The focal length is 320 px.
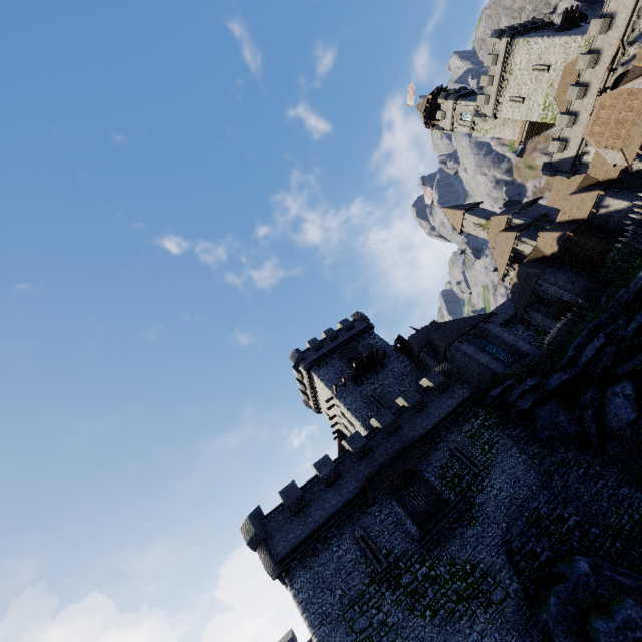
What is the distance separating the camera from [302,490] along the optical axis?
23141mm

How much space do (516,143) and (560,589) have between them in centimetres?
6117

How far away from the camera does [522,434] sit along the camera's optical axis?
24234 millimetres

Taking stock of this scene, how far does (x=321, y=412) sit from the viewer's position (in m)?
43.9

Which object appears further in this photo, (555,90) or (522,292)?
(555,90)

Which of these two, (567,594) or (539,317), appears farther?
(539,317)

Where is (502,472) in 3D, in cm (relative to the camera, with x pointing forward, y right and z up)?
(2266, 1278, -1073)

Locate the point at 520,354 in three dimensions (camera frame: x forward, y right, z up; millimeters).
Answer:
(29266, 18154, -3064)

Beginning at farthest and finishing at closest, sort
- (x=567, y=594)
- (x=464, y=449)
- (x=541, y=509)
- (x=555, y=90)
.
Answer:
(x=555, y=90)
(x=464, y=449)
(x=541, y=509)
(x=567, y=594)

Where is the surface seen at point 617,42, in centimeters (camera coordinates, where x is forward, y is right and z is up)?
(3453, 3189, 2995)

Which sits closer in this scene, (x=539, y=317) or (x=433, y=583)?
(x=433, y=583)

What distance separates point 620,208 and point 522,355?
54.0 ft

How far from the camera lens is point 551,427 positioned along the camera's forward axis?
23688 millimetres

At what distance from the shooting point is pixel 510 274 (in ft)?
137

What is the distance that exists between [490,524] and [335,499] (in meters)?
10.0

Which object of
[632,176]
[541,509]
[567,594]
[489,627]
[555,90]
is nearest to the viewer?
[567,594]

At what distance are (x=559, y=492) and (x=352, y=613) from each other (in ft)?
49.7

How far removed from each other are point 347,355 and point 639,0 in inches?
1841

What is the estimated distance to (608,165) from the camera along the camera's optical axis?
3136cm

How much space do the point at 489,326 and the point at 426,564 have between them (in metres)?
21.5

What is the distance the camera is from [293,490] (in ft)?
74.5

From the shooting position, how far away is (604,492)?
20516 mm

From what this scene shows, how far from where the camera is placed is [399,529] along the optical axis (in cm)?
2103
